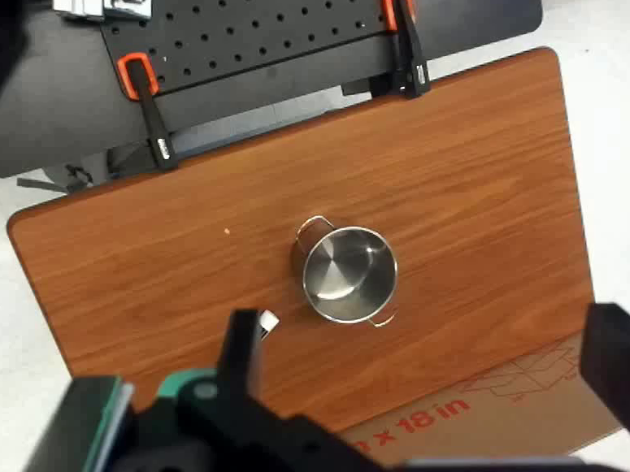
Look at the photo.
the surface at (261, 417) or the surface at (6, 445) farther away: the surface at (6, 445)
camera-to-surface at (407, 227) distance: 25.0 inches
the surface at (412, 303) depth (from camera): 25.7 inches
